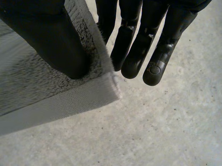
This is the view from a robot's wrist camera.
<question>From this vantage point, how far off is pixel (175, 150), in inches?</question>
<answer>25.9 inches.</answer>
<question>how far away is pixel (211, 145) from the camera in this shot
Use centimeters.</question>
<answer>73.2 centimeters.</answer>
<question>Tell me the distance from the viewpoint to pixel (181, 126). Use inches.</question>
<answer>26.5 inches.</answer>
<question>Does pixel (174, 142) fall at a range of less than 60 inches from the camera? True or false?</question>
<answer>True.</answer>
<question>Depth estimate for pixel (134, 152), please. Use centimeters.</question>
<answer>58.9 centimeters.</answer>
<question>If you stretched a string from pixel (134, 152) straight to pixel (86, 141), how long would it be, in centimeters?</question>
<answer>22.3 centimeters.</answer>
